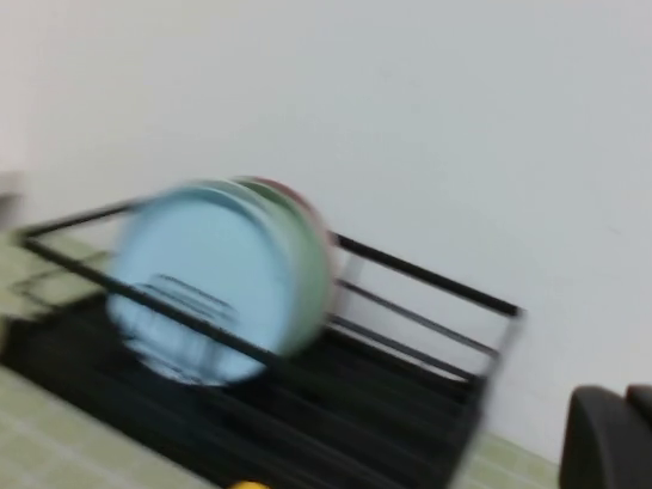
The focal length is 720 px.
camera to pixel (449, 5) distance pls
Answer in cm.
Approximately 68.3 centimetres.
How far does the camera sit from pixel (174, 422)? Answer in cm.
The depth is 61.3 centimetres.
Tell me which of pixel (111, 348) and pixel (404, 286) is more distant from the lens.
Probably pixel (404, 286).
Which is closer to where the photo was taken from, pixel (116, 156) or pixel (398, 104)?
I'd say pixel (398, 104).
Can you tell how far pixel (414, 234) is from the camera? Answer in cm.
Roughly 76.2 centimetres from the viewpoint.
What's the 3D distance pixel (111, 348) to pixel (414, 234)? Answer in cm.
Somewhere around 32.3 centimetres.
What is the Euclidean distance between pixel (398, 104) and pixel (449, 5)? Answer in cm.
10.5 centimetres or so.
